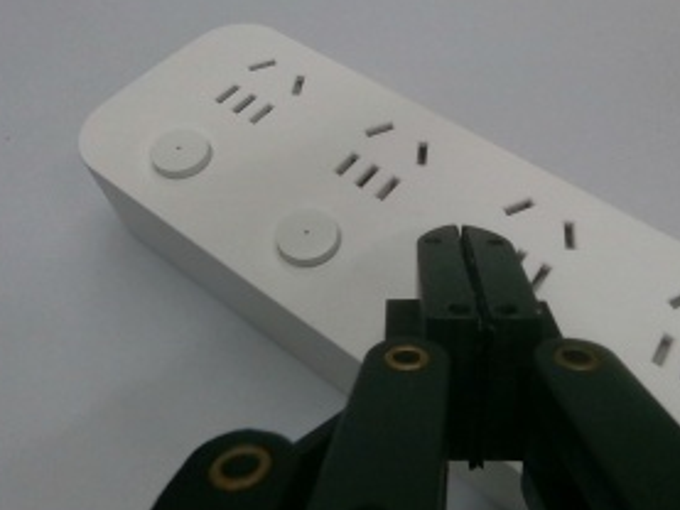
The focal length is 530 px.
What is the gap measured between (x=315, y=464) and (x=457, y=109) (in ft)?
0.49

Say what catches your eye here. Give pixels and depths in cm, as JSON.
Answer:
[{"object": "power strip", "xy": [401, 194], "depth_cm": 12.9}, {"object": "round button", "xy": [308, 239], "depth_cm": 12.3}]

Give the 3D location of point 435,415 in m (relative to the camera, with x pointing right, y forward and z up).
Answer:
(0.011, 0.061, -0.019)

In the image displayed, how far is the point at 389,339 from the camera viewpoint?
0.08 m

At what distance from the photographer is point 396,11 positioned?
0.699 ft

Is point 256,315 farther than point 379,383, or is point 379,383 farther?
point 256,315

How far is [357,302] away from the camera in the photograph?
117 millimetres

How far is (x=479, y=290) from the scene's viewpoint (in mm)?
83

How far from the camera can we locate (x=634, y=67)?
0.622 ft

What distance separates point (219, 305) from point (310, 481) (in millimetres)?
95

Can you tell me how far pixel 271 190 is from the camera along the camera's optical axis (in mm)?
133

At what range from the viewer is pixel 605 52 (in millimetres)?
195

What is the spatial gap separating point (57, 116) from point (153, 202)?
0.281 feet

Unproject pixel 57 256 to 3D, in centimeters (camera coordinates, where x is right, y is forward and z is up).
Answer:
(-8.1, 16.5, 0.0)

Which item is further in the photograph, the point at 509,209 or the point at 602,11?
the point at 602,11

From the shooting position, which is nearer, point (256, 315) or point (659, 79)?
point (256, 315)

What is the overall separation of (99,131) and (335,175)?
64mm

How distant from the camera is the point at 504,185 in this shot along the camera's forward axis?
0.418ft
